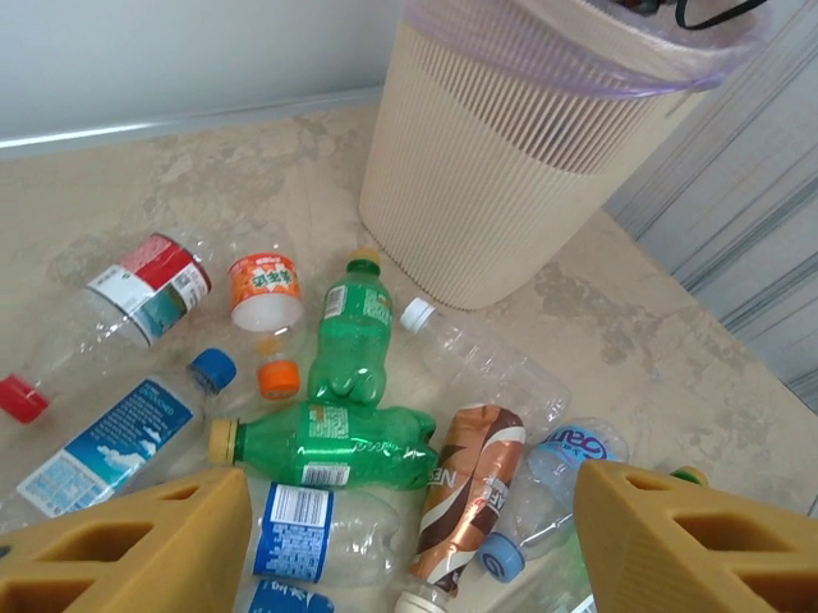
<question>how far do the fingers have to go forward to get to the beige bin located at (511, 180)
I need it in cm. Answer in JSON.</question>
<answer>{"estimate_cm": 31}</answer>
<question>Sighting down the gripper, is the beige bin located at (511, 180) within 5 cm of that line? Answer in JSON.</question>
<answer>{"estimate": false}</answer>
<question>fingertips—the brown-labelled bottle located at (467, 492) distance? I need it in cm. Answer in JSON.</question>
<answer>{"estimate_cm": 28}</answer>
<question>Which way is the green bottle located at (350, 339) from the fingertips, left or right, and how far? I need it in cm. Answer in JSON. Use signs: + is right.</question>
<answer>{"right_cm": -4}</answer>
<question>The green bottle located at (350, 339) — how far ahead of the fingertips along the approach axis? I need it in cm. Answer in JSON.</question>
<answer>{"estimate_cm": 27}</answer>
